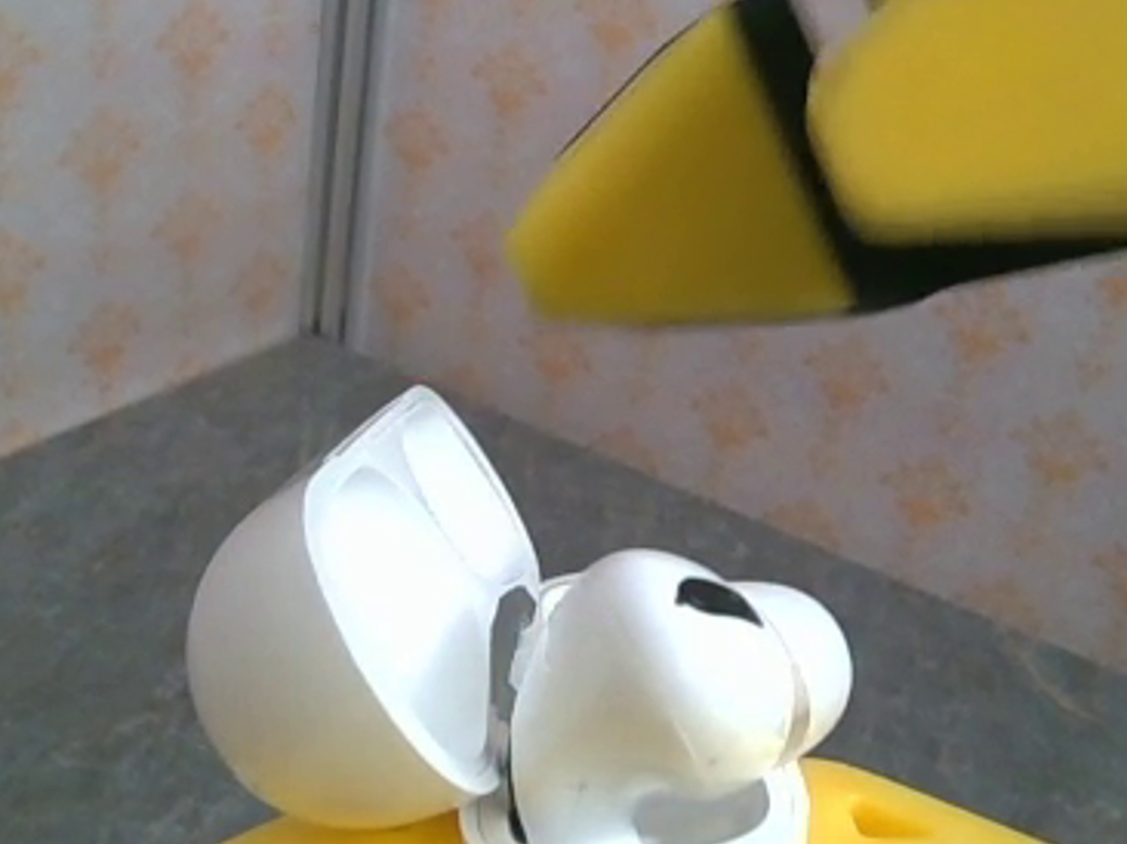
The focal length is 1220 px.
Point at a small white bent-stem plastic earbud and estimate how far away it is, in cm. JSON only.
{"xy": [675, 682], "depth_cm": 7.6}
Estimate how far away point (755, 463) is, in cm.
84.7
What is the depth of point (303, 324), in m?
0.956
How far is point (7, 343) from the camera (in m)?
0.718
